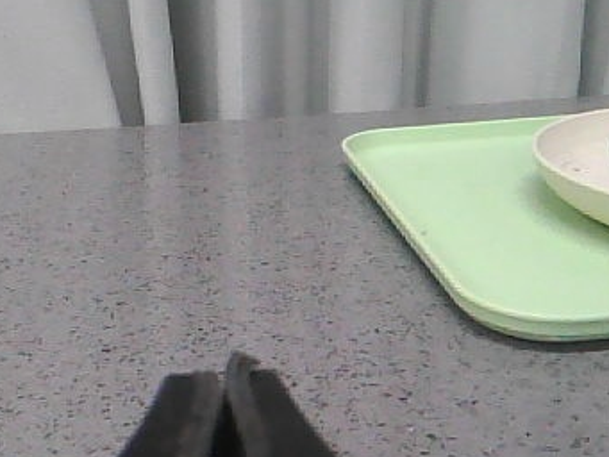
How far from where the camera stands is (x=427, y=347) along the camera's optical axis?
328 millimetres

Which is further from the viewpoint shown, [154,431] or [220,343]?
[220,343]

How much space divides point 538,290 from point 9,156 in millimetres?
361

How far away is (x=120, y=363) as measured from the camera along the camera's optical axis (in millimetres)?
315

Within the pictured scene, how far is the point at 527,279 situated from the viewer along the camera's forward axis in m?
0.38

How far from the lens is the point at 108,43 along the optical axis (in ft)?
2.05

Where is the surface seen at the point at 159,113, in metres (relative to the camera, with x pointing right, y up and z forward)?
(-0.107, 0.085, 0.639)

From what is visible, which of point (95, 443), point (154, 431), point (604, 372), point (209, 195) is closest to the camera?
point (154, 431)

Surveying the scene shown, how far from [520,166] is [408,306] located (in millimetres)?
197

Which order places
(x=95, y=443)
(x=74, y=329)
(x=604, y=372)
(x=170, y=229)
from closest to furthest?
1. (x=95, y=443)
2. (x=604, y=372)
3. (x=74, y=329)
4. (x=170, y=229)

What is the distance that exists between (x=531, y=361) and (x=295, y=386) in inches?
3.29

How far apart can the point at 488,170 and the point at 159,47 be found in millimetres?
250

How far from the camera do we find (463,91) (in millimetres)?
700

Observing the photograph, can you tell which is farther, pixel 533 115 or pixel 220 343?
pixel 533 115

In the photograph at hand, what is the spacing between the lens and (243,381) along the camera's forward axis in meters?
0.11

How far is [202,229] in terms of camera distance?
17.35 inches

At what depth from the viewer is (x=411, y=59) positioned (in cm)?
68.8

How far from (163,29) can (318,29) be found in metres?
0.12

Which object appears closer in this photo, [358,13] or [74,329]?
[74,329]

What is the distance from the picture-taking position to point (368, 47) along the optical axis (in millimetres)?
657

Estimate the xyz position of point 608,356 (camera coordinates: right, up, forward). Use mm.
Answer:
(106, -45, 323)

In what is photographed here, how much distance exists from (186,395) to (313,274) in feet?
0.92

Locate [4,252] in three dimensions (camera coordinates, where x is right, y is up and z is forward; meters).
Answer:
(-0.146, -0.012, 0.415)
